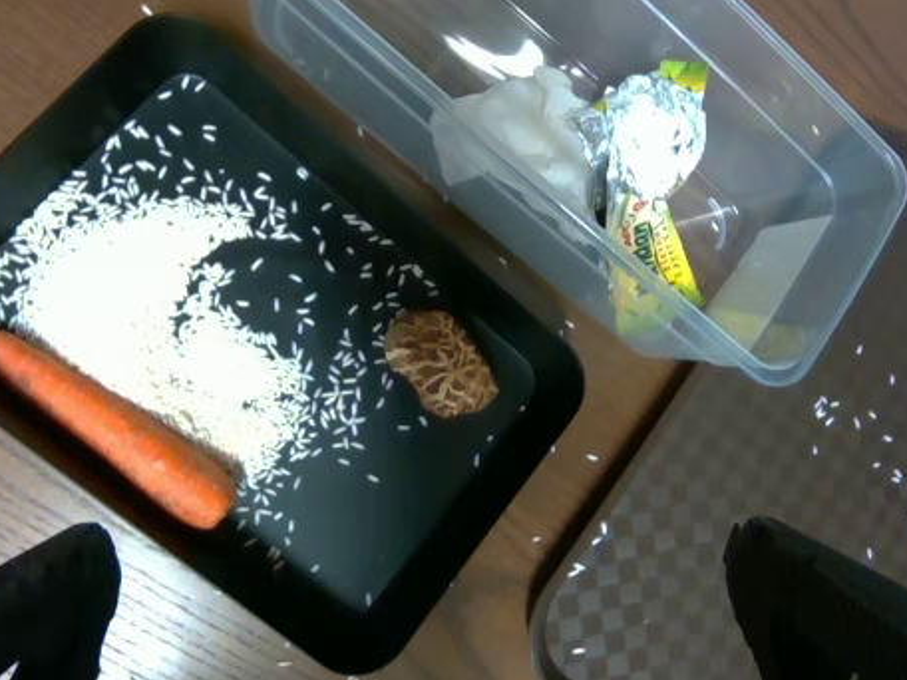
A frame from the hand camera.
### Looking down from my wrist, is the white tissue near [524, 112] off to my left? Return a boolean.
False

### In the gripper's camera frame: up or down to point at the white tissue near [524, 112]?
Up

### Let me know the depth of the white tissue near [524, 112]. (Unit: cm)
34.2 centimetres

